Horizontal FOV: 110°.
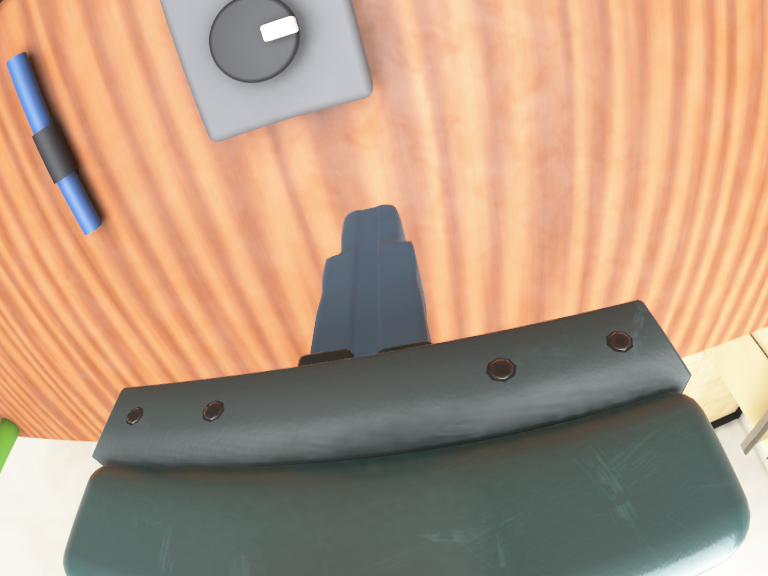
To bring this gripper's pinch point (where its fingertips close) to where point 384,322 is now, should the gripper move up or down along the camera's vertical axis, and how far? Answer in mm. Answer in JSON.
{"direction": "down", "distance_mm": 30}

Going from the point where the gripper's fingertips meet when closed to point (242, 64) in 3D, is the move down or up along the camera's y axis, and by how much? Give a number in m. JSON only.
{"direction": "up", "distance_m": 0.133}

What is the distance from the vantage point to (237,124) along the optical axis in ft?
0.923

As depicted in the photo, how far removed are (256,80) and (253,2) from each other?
0.057 m

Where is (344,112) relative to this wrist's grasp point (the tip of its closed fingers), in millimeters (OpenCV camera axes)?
(-32, -132, 176)

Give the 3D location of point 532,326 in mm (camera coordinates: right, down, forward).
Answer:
(25, 7, 65)

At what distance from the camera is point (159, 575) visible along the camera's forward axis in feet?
0.132

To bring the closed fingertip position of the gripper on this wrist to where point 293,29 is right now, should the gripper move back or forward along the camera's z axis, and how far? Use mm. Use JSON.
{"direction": "forward", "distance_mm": 64}

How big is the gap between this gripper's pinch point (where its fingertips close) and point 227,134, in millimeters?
208

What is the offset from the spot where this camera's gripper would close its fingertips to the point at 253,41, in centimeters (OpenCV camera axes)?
(-8.5, -14.5, 7.4)

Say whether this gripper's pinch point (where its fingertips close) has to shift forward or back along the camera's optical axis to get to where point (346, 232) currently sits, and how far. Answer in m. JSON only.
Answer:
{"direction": "back", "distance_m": 0.018}

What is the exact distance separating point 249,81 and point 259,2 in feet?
0.189

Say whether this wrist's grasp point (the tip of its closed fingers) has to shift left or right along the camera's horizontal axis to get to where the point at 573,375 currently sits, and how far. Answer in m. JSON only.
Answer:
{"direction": "right", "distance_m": 0.032}

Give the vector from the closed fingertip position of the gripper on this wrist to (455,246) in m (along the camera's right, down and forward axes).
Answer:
(0.079, -0.022, 0.264)

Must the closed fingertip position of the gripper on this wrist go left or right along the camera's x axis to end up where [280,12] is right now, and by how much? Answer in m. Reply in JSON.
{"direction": "left", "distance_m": 0.065}

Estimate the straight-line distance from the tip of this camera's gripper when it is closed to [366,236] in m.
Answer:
0.024

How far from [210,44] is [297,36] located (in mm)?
63

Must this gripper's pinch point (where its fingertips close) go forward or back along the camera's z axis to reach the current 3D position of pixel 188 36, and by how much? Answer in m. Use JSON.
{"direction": "forward", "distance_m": 0.082}

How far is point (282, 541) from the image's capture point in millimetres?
43

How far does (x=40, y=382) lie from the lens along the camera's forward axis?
573 mm
